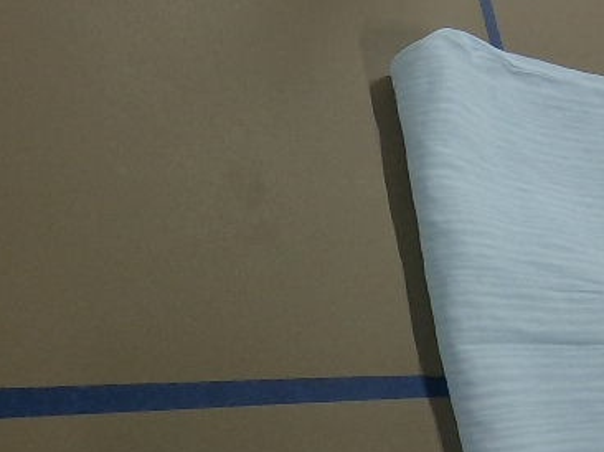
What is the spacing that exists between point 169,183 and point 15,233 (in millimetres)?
66

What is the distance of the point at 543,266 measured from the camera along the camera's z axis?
40.7 centimetres

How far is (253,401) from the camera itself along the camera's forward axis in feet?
0.983

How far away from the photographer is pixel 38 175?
289 millimetres

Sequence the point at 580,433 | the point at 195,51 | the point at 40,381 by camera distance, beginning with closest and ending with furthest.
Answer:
the point at 40,381 < the point at 195,51 < the point at 580,433

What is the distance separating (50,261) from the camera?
280 millimetres

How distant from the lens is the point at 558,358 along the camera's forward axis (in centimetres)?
38.4

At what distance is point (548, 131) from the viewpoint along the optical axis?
45.2 cm

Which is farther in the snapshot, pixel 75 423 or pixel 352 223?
pixel 352 223

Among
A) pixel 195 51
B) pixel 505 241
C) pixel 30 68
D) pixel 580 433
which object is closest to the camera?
pixel 30 68

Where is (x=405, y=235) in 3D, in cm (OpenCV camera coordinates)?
(4.9, 0.4, 37.0)

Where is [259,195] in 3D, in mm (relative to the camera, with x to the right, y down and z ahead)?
(-19, -13, 336)

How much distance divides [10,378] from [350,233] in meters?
0.161

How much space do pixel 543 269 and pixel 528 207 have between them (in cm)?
3.5

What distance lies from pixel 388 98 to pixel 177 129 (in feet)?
0.408

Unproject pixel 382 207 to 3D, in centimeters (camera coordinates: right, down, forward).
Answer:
(3.8, -0.9, 36.9)

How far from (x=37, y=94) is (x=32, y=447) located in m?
0.135

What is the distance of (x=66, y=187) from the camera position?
0.963 feet

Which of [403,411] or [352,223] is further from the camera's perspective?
[352,223]

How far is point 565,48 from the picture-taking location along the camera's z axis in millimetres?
492

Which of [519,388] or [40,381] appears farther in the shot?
[519,388]

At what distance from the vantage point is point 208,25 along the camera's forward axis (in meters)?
0.356

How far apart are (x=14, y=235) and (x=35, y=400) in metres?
0.060
